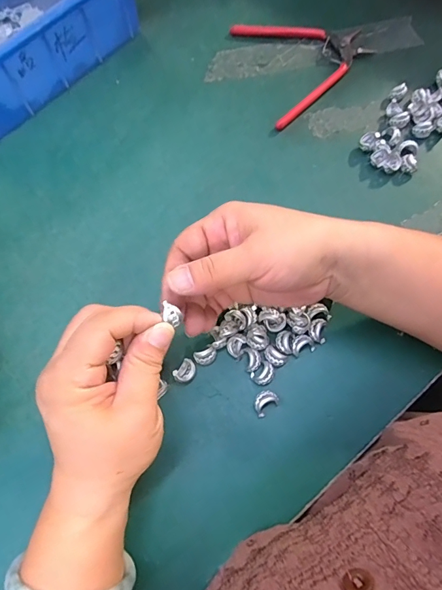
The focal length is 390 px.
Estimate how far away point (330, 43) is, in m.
0.40
